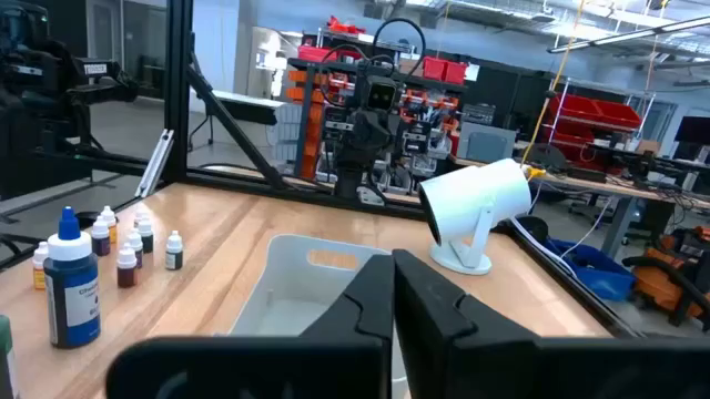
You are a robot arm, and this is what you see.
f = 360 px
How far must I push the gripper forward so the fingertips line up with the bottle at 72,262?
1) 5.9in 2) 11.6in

1) 5.9in

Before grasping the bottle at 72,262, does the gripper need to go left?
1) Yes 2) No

1) Yes

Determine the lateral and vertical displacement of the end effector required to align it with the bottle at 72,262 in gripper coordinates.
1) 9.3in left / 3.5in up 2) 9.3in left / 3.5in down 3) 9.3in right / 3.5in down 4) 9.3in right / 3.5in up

2) 9.3in left / 3.5in down

